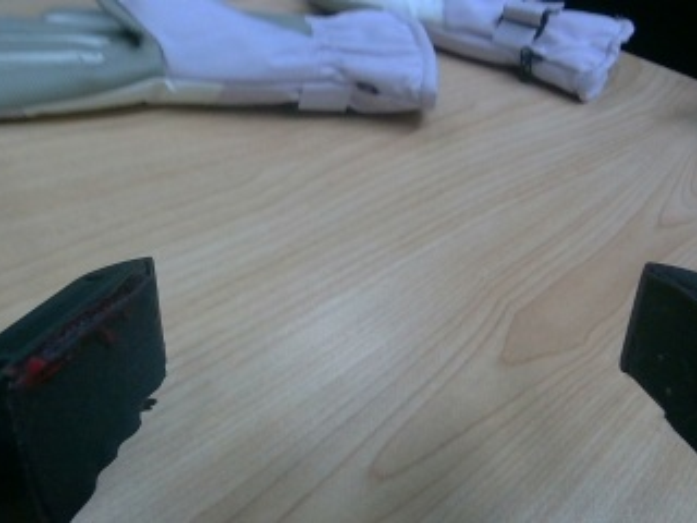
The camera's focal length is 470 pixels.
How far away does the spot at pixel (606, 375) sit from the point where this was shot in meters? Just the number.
0.154
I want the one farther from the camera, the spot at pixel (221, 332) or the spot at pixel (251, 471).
spot at pixel (221, 332)
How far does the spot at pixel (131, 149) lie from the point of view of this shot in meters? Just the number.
0.218
